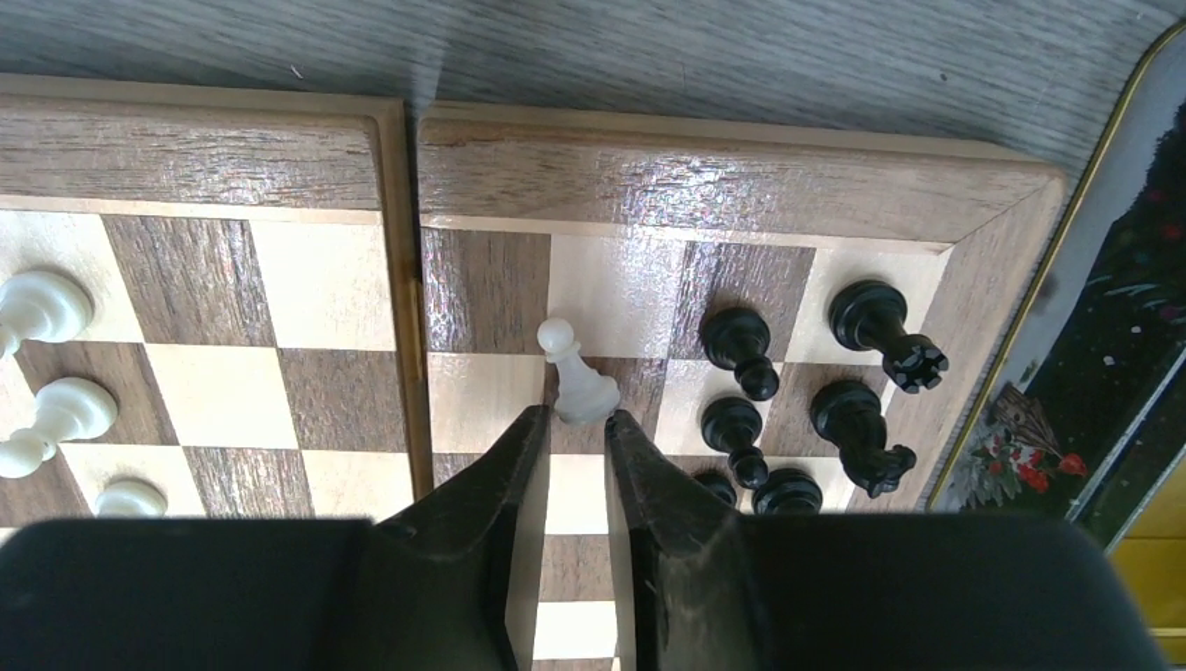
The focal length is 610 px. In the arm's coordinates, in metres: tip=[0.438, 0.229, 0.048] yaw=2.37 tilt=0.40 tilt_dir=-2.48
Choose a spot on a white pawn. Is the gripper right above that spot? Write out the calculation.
White pawn: pixel (590, 397)
Going straight down, the gripper lands at: (573, 416)
Error right in the image ≈ 0.005 m
Error up in the image ≈ 0.005 m
Image right, in the arm's axes = (cos(yaw), sin(yaw)) = (cos(2.37), sin(2.37)) = (-0.717, 0.697)
Image up, in the arm's axes = (-sin(yaw), cos(yaw)) = (-0.697, -0.717)
Move = error right · image right + error up · image up = 0.005 · (-0.717, 0.697) + 0.005 · (-0.697, -0.717) = (-0.007, 0.000) m
Target = tip + move = (0.438, 0.229) + (-0.007, 0.000) = (0.431, 0.229) m
Length of the move = √((-0.007)² + 0.000²) = 0.007 m
Lined up (within 0.02 m)? 0.007 < 0.02, so yes
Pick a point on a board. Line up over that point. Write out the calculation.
Board: pixel (620, 222)
Going straight down, the gripper lands at: (573, 416)
Error right in the image ≈ 0.011 m
Error up in the image ≈ 0.048 m
Image right, in the arm's axes = (cos(yaw), sin(yaw)) = (cos(2.37), sin(2.37)) = (-0.717, 0.697)
Image up, in the arm's axes = (-sin(yaw), cos(yaw)) = (-0.697, -0.717)
Move = error right · image right + error up · image up = 0.011 · (-0.717, 0.697) + 0.048 · (-0.697, -0.717) = (-0.041, -0.027) m
Target = tip + move = (0.438, 0.229) + (-0.041, -0.027) = (0.397, 0.202) m
Length of the move = √((-0.041)² + (-0.027)²) = 0.049 m
Lined up already (within 0.02 m)? 0.049 ≥ 0.02, so no
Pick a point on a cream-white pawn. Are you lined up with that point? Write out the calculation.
Cream-white pawn: pixel (46, 311)
Going straight down, the gripper lands at: (573, 416)
Error right in the image ≈ -0.110 m
Error up in the image ≈ 0.033 m
Image right, in the arm's axes = (cos(yaw), sin(yaw)) = (cos(2.37), sin(2.37)) = (-0.717, 0.697)
Image up, in the arm's axes = (-sin(yaw), cos(yaw)) = (-0.697, -0.717)
Move = error right · image right + error up · image up = -0.110 · (-0.717, 0.697) + 0.033 · (-0.697, -0.717) = (0.056, -0.100) m
Target = tip + move = (0.438, 0.229) + (0.056, -0.100) = (0.494, 0.129) m
Length of the move = √(0.056² + (-0.100)²) = 0.115 m
Lined up (within 0.02 m)? 0.115 ≥ 0.02, so no
